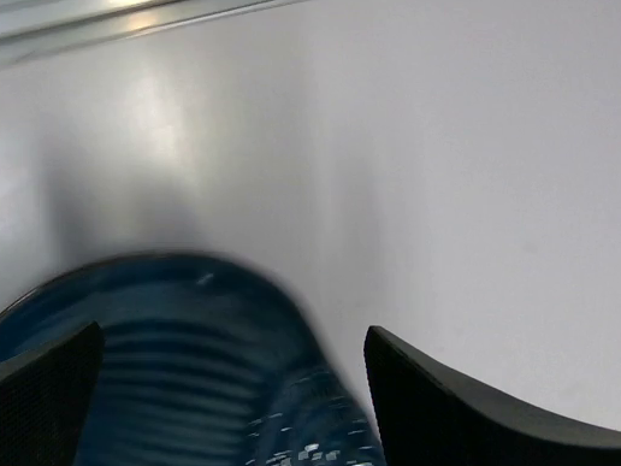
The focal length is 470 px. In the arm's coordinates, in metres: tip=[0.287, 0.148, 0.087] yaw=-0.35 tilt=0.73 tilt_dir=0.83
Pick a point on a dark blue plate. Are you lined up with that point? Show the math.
Dark blue plate: pixel (225, 435)
Going straight down, the gripper lands at: (187, 280)
Error right in the picture ~ 0.017 m
Error up in the picture ~ -0.078 m
Picture right, in the arm's axes = (cos(yaw), sin(yaw)) = (cos(-0.35), sin(-0.35)) = (0.939, -0.343)
Picture up, in the arm's axes = (-sin(yaw), cos(yaw)) = (0.343, 0.939)
Move = error right * picture right + error up * picture up = 0.017 * (0.939, -0.343) + (-0.078) * (0.343, 0.939) = (-0.011, -0.079) m
Target = tip + move = (0.287, 0.148) + (-0.011, -0.079) = (0.276, 0.069) m
Length of the move = sqrt((-0.011)**2 + (-0.079)**2) = 0.080 m
Lined up (within 0.02 m)? 0.080 >= 0.02, so no
